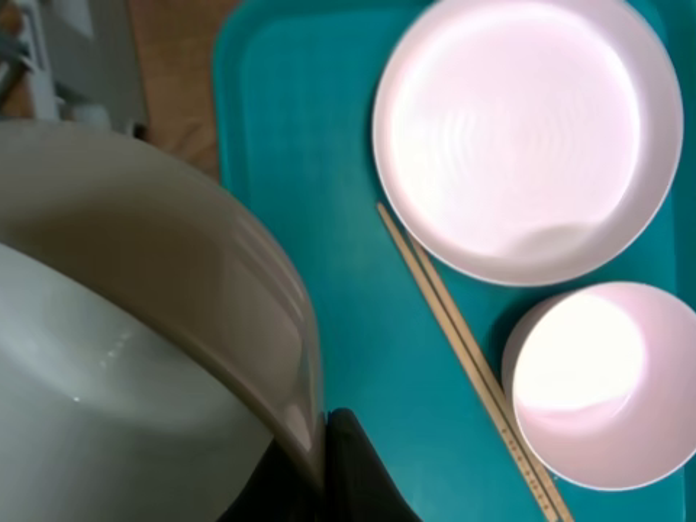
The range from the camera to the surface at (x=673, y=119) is 29.3 centimetres.
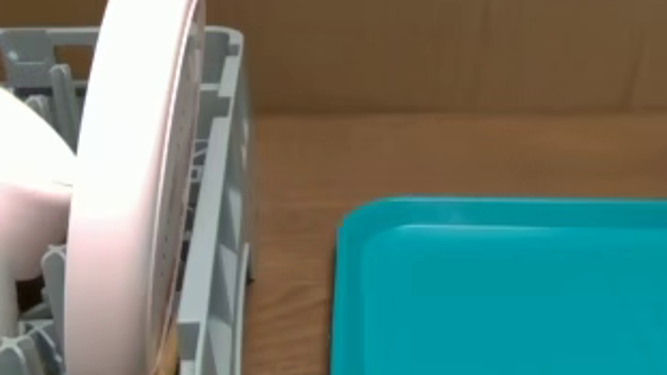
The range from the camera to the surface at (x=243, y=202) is 36.9 centimetres.
